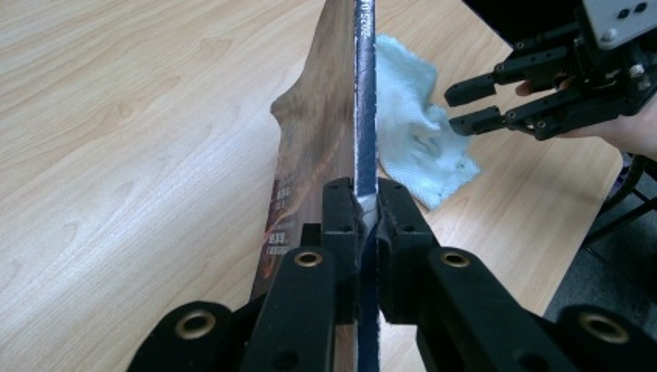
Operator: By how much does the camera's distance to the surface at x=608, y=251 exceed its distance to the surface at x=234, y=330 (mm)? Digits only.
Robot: 1084
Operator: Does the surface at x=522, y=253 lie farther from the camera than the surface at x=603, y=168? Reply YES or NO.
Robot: NO
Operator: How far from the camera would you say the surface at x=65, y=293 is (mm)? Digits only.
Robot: 246
